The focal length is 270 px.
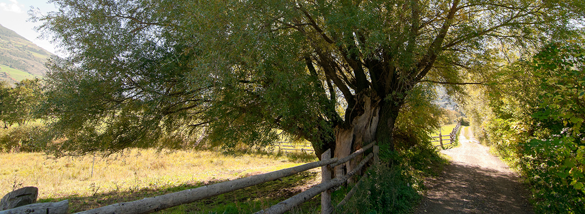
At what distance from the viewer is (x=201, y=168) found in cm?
1753

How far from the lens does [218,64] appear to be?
516 cm

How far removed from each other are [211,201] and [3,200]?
8.05 m

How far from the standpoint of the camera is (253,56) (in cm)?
548

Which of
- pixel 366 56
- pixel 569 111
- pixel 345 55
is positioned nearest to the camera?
pixel 569 111

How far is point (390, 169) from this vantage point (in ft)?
21.5

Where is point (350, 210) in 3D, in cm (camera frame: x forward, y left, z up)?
(422, -90, -161)

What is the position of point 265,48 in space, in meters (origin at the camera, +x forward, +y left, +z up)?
(5.32, 0.54, 1.15)

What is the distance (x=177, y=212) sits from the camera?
7.55 meters

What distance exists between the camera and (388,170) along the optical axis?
20.5 feet

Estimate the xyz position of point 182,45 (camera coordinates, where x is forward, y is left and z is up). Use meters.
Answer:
(6.51, 2.65, 1.48)

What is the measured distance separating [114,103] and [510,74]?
11172 millimetres

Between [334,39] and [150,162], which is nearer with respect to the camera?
[334,39]

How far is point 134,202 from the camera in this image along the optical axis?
2031 millimetres

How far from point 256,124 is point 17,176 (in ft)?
44.8

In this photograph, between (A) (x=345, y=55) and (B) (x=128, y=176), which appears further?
(B) (x=128, y=176)

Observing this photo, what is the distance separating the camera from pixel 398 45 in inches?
264

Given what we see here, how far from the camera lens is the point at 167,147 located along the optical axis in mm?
9727

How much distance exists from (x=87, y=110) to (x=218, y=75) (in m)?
4.00

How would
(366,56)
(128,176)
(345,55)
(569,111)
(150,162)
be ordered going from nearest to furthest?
(569,111)
(366,56)
(345,55)
(128,176)
(150,162)

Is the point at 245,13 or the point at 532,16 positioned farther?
the point at 532,16

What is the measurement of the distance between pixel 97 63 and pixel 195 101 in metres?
2.42

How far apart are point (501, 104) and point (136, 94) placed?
12.4 meters
